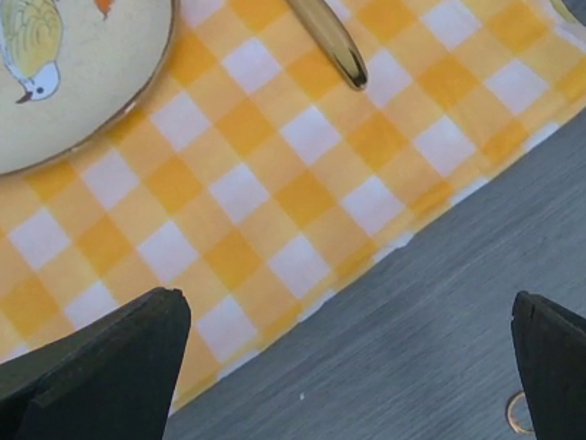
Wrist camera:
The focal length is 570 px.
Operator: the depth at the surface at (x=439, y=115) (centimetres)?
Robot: 29.9 centimetres
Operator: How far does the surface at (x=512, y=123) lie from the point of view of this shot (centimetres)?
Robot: 28.9 centimetres
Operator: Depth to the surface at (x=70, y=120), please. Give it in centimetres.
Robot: 32.0 centimetres
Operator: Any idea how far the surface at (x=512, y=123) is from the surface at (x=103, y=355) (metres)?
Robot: 0.249 metres
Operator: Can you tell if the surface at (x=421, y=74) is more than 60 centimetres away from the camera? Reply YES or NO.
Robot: NO
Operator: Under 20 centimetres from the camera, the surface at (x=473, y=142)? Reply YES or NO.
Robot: NO
